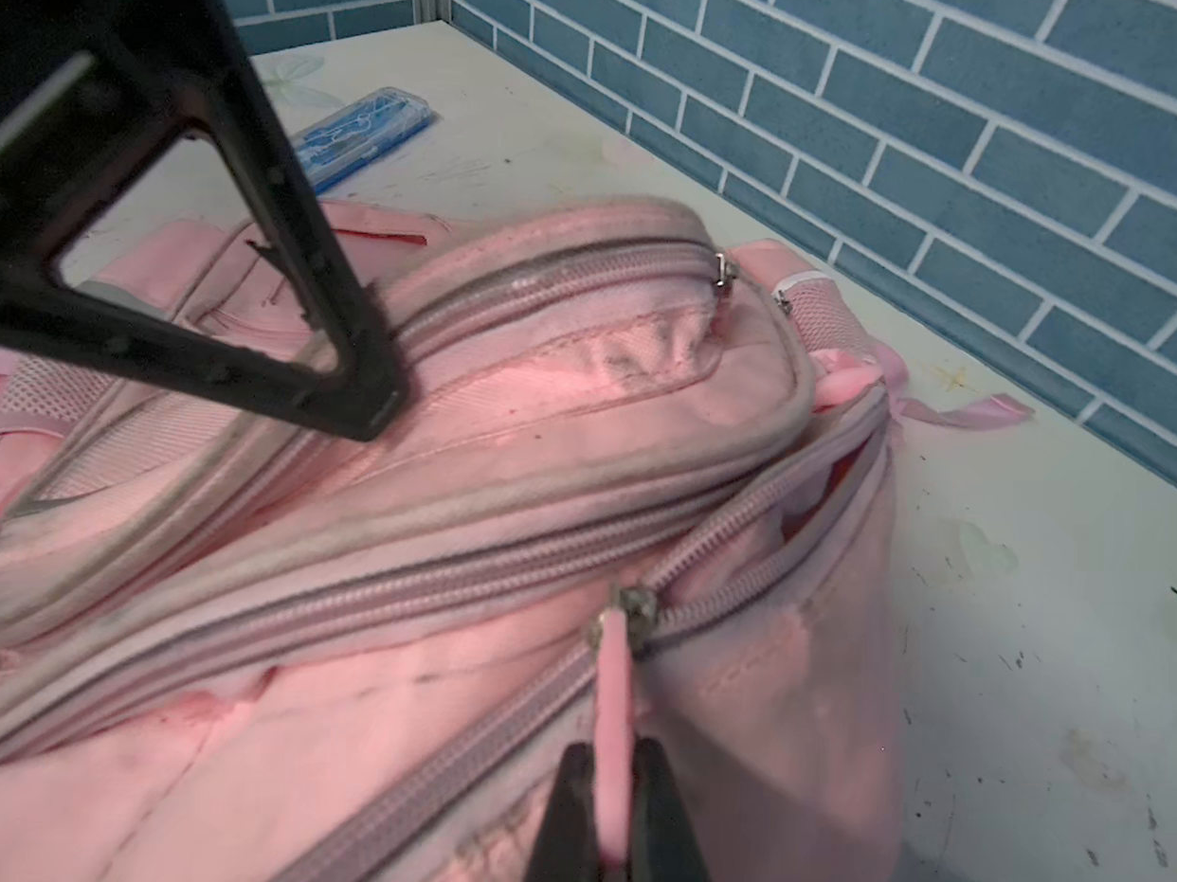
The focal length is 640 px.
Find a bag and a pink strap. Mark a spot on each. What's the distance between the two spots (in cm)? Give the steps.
Bag: at (200, 699), depth ≈ 12.6 cm
Pink strap: at (610, 743), depth ≈ 8.4 cm
Difference across the image ≈ 8.1 cm
Depth difference = 12.6 - 8.4 = 4.2 cm
Straight-line distance = √(difference across the image² + depth difference²) = √(8.1² + 4.2²) = 9.1 cm
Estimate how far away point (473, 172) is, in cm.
53.6
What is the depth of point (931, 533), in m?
0.36
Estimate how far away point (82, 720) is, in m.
0.13
